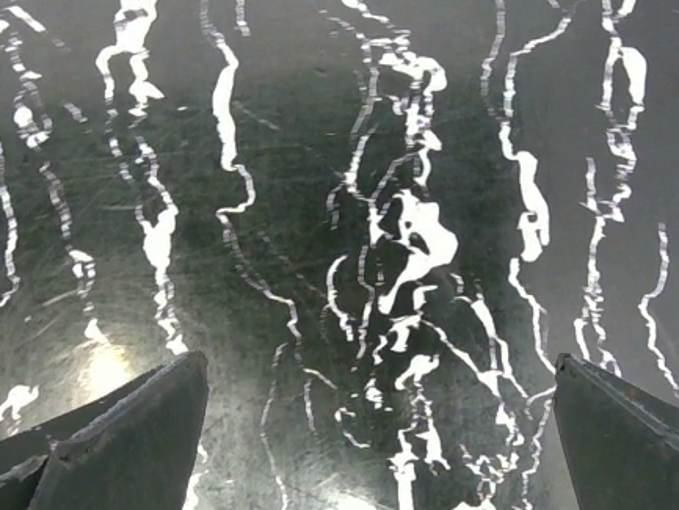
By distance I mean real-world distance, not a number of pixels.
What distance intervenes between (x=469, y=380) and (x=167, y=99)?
196mm

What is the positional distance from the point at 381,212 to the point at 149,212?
0.11 meters

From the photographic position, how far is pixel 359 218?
294 millimetres

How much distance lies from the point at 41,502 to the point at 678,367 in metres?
0.30

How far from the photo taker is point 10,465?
0.08m

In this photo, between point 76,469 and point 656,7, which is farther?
point 656,7

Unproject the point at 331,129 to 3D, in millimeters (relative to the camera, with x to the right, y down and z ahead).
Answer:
(-3, -59, 296)

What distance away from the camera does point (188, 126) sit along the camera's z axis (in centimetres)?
29.7

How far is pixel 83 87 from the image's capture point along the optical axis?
0.30 metres

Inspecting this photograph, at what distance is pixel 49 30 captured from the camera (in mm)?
299

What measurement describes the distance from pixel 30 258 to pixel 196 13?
0.14 meters

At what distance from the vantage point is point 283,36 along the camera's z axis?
29.7 centimetres

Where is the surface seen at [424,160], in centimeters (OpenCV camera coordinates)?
(4.1, -4.5, 29.5)

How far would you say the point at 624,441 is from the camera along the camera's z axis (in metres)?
0.10

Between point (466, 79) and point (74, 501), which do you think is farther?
point (466, 79)

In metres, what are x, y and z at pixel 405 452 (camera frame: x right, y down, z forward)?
(0.032, 0.096, 0.291)

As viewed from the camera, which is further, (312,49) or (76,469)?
(312,49)

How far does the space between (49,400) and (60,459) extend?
23.2 cm

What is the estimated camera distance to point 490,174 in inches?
11.58

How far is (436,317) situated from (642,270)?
0.10 meters

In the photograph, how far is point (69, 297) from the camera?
295 mm
